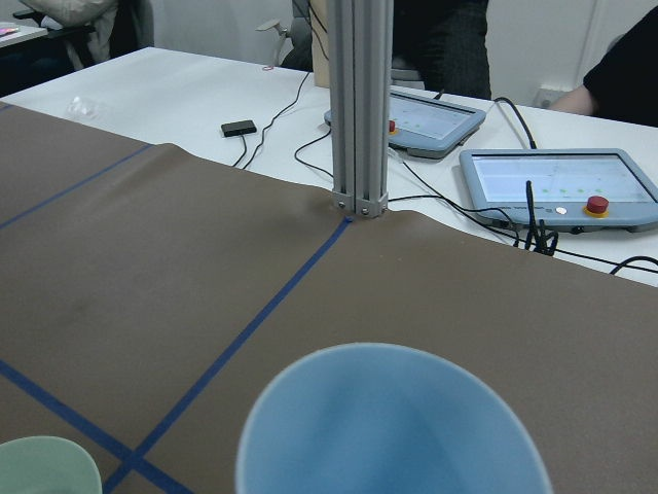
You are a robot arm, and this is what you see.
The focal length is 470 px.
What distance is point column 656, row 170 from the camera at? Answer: ~794 mm
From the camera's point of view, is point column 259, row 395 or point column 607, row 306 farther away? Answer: point column 607, row 306
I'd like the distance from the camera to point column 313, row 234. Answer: ~564 mm
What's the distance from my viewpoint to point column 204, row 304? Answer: ~479 mm
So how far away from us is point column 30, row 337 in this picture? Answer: ~451 mm
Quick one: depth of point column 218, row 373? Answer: ~412 mm
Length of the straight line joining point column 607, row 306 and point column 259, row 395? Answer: ~341 mm
